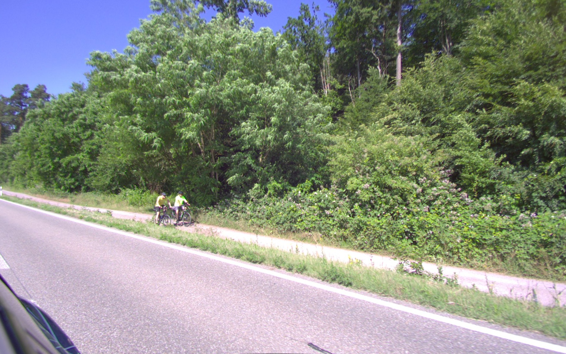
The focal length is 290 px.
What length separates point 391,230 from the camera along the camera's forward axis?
10.5 m

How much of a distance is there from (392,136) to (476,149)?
3271 millimetres

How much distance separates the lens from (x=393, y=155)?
12.2m

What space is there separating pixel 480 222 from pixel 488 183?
93.1 inches

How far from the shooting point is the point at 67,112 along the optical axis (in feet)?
113

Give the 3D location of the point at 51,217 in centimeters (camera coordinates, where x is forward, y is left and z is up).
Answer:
(1349, 1044, -184)

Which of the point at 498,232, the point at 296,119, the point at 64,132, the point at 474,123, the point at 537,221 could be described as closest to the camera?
the point at 498,232

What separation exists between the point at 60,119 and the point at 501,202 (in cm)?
4460

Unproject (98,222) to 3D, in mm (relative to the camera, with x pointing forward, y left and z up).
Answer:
(10869, 6642, -1685)

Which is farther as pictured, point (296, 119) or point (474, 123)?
point (296, 119)

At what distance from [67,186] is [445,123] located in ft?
128

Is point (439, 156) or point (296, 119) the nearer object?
point (439, 156)

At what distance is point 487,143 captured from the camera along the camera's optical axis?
40.9 ft

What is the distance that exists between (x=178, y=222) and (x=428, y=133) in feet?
43.6

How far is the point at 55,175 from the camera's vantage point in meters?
36.7

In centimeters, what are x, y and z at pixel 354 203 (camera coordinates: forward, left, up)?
(1219, -315, -112)

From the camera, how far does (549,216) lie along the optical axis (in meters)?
9.46

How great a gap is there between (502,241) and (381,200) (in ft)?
14.1

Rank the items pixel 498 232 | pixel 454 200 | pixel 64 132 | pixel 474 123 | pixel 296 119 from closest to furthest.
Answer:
pixel 498 232, pixel 454 200, pixel 474 123, pixel 296 119, pixel 64 132

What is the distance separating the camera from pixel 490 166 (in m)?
11.1

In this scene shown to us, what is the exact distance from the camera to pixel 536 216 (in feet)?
31.8

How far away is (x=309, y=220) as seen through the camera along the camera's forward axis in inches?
517
